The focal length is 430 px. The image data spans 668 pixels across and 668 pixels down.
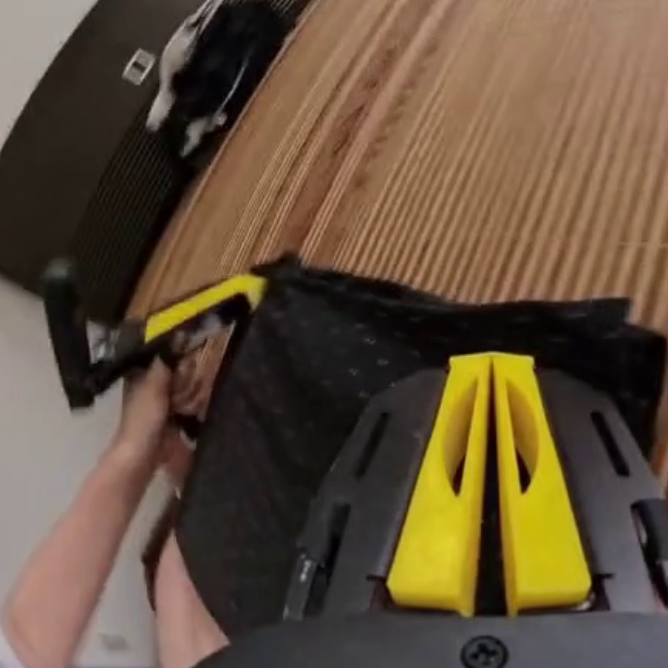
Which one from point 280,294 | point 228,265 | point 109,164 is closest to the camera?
point 280,294

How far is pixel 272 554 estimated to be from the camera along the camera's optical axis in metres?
0.313

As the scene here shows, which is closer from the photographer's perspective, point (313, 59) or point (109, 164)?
point (313, 59)

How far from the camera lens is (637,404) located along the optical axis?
13.9 cm

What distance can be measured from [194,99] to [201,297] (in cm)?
76.9

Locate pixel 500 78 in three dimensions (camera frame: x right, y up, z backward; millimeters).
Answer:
(125, 212, -301)

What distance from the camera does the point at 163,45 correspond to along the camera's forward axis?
1.283 meters

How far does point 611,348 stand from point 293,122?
2.102ft

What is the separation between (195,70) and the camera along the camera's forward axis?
3.125ft

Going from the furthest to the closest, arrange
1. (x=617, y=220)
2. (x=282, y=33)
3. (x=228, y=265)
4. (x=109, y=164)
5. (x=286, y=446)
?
(x=109, y=164) > (x=282, y=33) > (x=228, y=265) > (x=286, y=446) > (x=617, y=220)

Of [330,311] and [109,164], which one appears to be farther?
[109,164]

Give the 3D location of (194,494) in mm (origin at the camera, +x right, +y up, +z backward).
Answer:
(-158, -168, -457)

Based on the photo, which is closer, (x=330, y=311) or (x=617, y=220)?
(x=617, y=220)

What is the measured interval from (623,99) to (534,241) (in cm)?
11.1

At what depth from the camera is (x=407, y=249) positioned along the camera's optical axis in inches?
12.54

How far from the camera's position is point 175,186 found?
56.72 inches

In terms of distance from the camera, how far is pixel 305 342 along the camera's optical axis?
346mm

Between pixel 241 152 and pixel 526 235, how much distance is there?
736mm

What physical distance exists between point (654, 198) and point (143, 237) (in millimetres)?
1528

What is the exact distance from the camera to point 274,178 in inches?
24.18

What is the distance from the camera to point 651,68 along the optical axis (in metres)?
0.187

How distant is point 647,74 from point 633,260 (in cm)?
13.7

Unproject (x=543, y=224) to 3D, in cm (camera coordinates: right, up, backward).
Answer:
(11.8, 6.3, -22.4)
